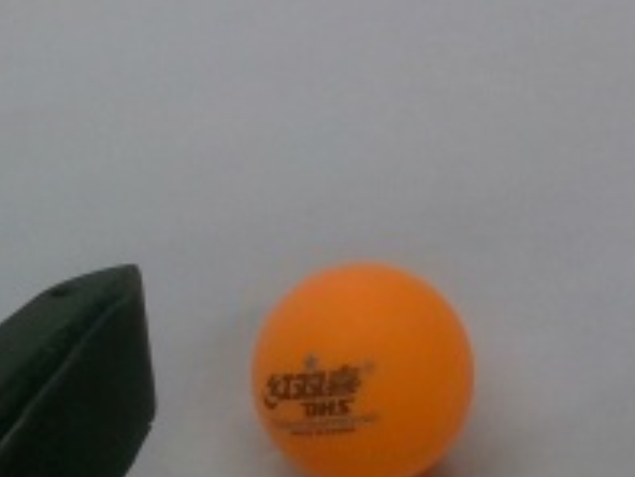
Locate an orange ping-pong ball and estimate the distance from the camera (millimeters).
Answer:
(362, 378), 109 millimeters

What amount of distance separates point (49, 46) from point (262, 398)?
17.2cm

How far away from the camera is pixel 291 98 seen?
22.5 centimetres

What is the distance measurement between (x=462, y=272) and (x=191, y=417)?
74mm

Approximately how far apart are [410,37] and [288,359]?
17.1 centimetres

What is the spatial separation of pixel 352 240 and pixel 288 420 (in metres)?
0.07

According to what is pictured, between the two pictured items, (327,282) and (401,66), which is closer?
(327,282)

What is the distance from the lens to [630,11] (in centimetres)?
27.5

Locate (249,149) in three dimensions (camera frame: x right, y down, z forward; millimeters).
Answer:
(-19, -26, 207)

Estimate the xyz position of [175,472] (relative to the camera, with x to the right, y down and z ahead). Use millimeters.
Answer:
(-27, 45, 137)

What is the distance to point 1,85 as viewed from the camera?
0.23m

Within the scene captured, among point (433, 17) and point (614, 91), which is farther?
point (433, 17)

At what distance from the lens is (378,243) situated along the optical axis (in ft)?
0.59

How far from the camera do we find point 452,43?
0.25m

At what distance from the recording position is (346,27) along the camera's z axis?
0.26 metres

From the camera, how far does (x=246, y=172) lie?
200 millimetres

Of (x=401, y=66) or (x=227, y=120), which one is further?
(x=401, y=66)

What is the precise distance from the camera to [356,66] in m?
0.24
